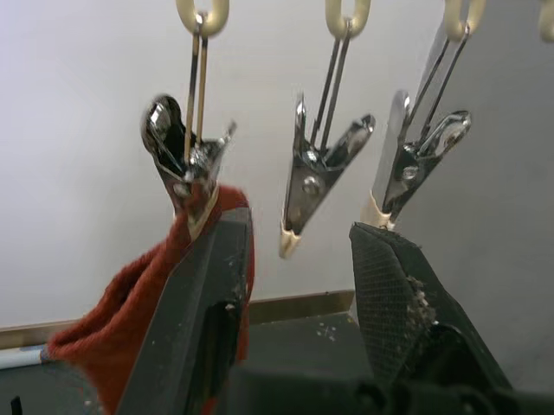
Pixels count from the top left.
Prompt: So how far is the spot at pixel (x=218, y=159) from the spot at pixel (x=384, y=248) (cm)?
Response: 6.5

Prompt: farther from camera: the spot at pixel (x=237, y=215) than the spot at pixel (x=174, y=345)? (yes/no)
Response: Yes.

Prompt: is the spot at pixel (x=150, y=111) more distant from the lens than the spot at pixel (x=375, y=285)
(yes/no)
Response: Yes.

Prompt: Can you measure the spot at pixel (x=237, y=215) to the spot at pixel (x=174, y=345) (cm)?
Response: 4.1

